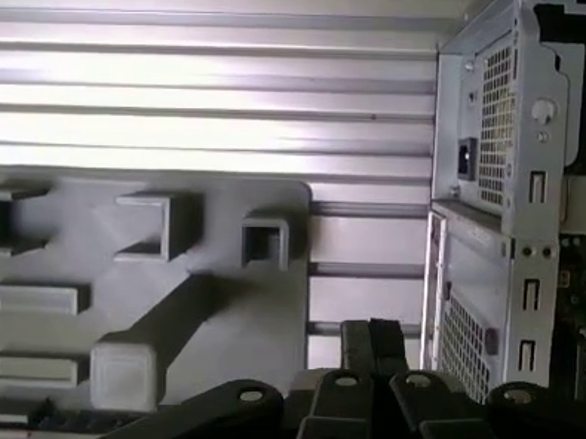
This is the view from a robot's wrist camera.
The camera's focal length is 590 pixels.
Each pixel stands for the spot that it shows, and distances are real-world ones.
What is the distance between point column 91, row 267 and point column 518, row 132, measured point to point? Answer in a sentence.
Between point column 91, row 267 and point column 518, row 132, the distance is 11.3in.

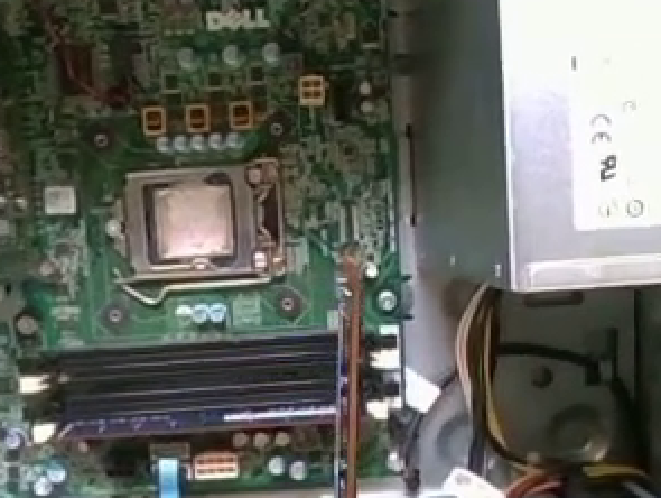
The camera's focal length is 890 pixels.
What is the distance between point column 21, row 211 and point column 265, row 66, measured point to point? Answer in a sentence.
Between point column 21, row 211 and point column 265, row 66, the distance is 4.7in.

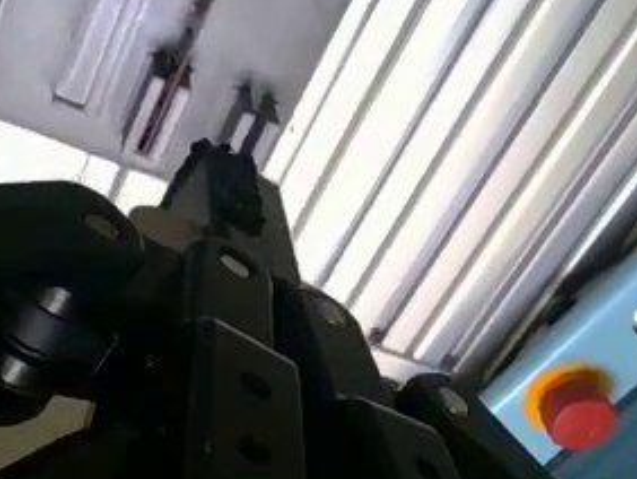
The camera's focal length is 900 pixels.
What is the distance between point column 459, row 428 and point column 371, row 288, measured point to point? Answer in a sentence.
Between point column 459, row 428 and point column 371, row 288, the distance is 11.8in.

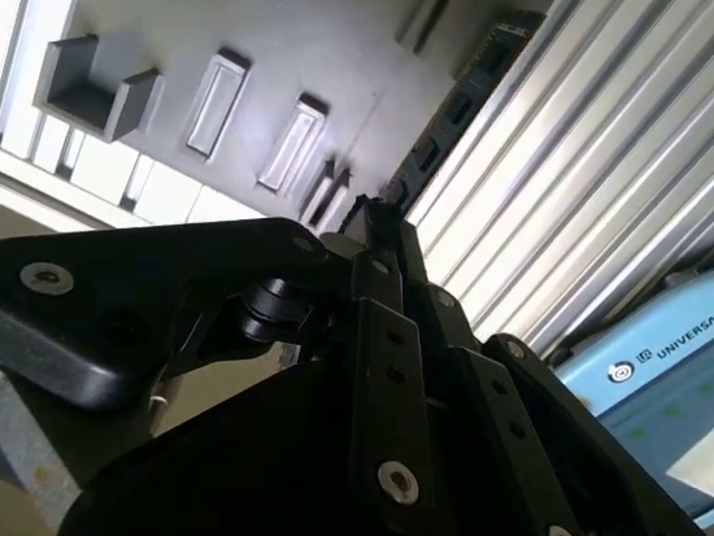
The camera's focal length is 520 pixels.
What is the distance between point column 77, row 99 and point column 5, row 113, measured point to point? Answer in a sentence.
Between point column 77, row 99 and point column 5, row 113, the distance is 2.6in.

